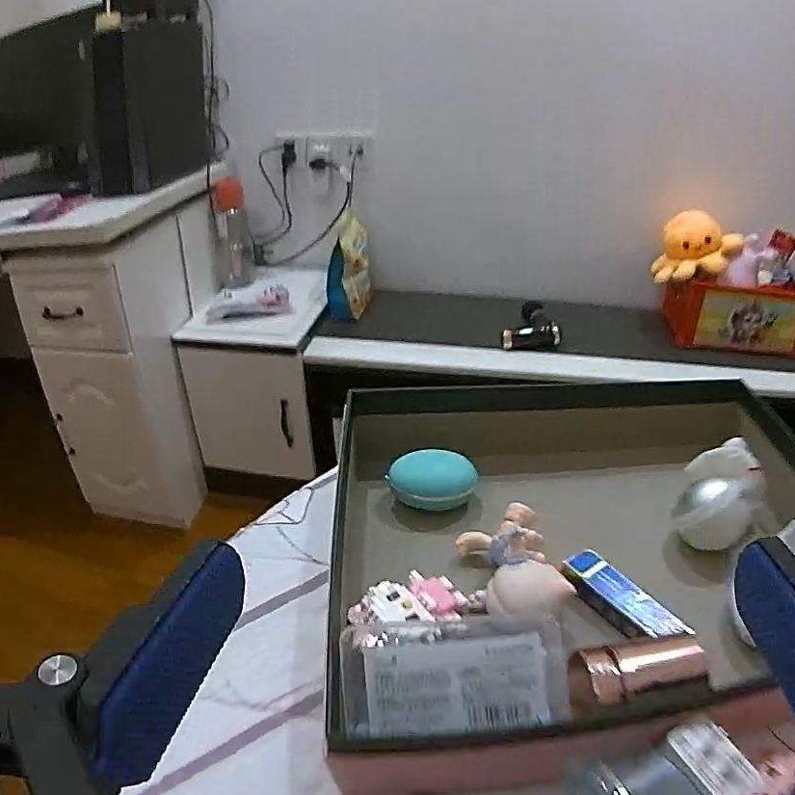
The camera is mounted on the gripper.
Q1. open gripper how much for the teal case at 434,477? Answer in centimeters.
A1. 3.8

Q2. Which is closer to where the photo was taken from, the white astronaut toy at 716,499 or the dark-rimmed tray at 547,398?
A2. white astronaut toy

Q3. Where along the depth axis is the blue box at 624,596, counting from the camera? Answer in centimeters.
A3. 27.8

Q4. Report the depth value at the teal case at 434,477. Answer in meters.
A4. 0.337

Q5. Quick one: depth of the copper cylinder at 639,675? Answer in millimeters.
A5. 208

